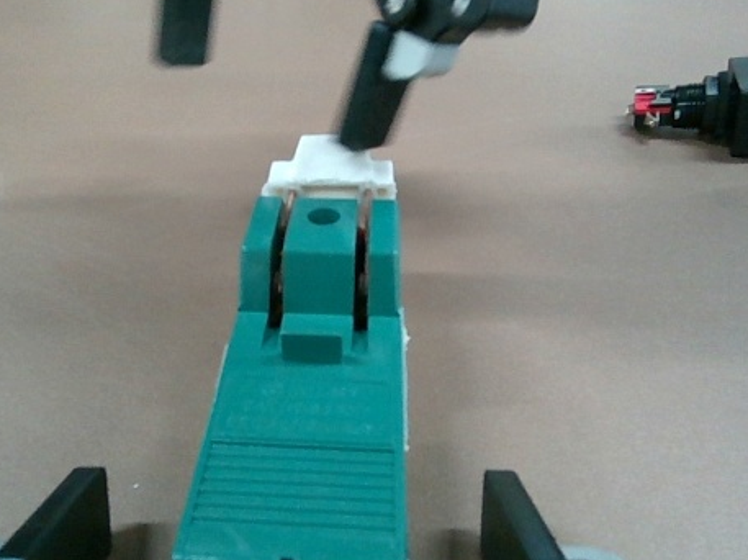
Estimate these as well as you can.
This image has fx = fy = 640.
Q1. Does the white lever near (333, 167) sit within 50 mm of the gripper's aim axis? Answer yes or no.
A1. no

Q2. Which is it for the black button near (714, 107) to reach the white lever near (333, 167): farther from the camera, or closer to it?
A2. closer

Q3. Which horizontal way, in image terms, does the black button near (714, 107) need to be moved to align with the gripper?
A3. left

